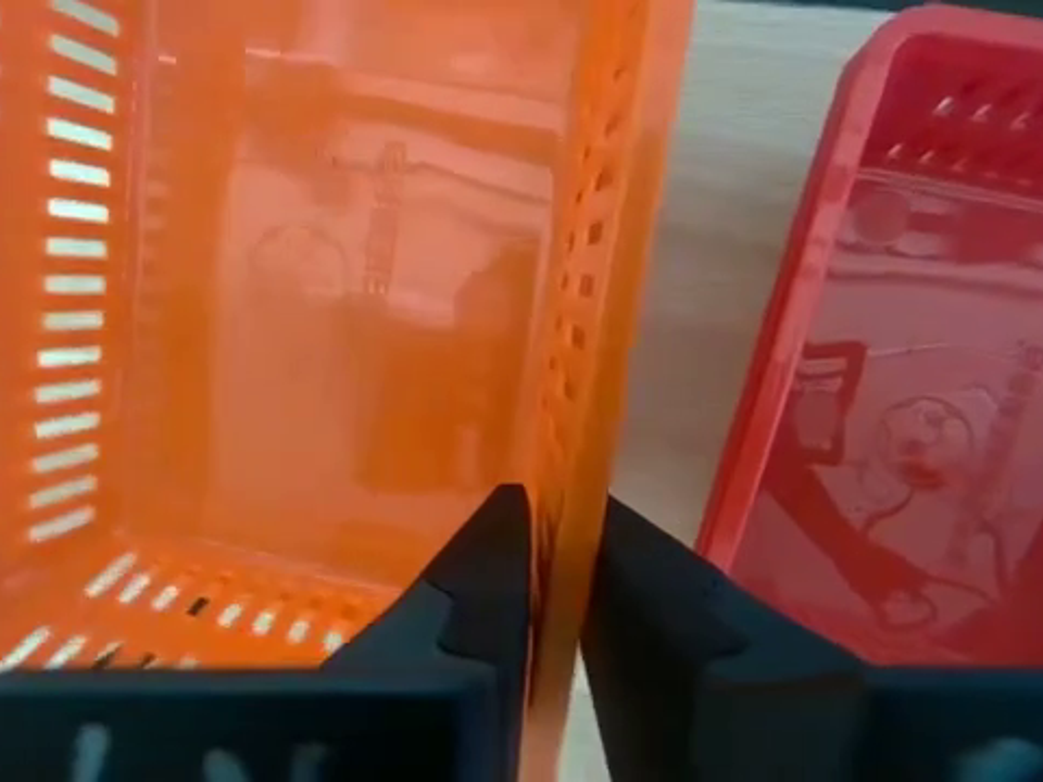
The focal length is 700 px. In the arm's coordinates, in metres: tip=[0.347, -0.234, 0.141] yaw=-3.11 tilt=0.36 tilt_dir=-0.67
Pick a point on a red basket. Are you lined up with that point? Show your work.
Red basket: pixel (970, 392)
Going straight down, the gripper lands at: (622, 404)
Offset right in the picture ≈ 0.093 m
Offset up in the picture ≈ 0.008 m
Picture right, in the arm's axes = (cos(yaw), sin(yaw)) = (cos(-3.11), sin(-3.11)) = (-1.000, -0.032)
Picture up, in the arm's axes = (-sin(yaw), cos(yaw)) = (0.032, -1.000)
Move = offset right · picture right + offset up · picture up = 0.093 · (-1.000, -0.032) + 0.008 · (0.032, -1.000) = (-0.093, -0.011) m
New position = tip + move = (0.347, -0.234) + (-0.093, -0.011) = (0.254, -0.245) m
Distance to move = √((-0.093)² + (-0.011)²) = 0.094 m
Lined up (within 0.02 m)? 0.094 ≥ 0.02, so no
